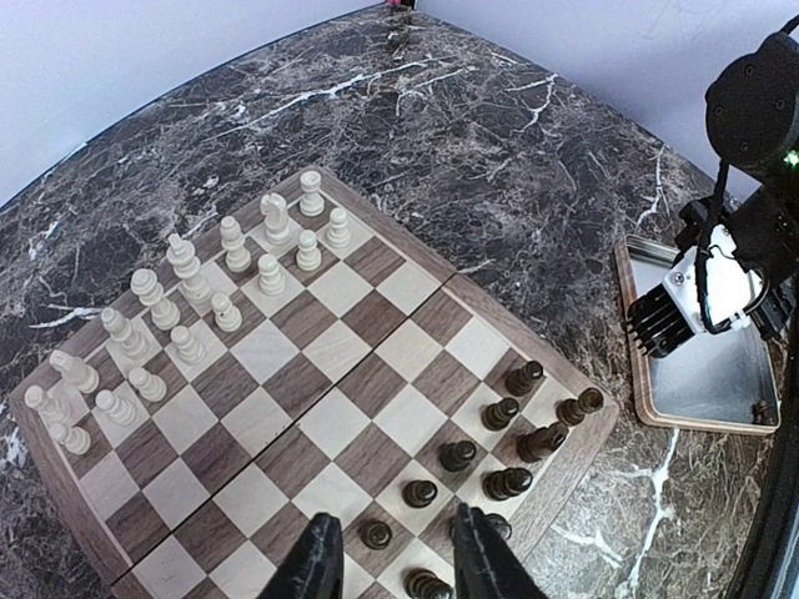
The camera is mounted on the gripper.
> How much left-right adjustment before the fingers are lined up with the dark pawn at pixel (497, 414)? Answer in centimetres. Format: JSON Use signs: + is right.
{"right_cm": 5.4}
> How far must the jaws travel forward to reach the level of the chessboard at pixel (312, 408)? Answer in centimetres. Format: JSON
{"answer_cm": 11.9}
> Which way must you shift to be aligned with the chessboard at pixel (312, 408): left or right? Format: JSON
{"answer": "left"}
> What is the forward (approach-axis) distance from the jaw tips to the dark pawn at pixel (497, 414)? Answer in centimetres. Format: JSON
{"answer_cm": 10.9}
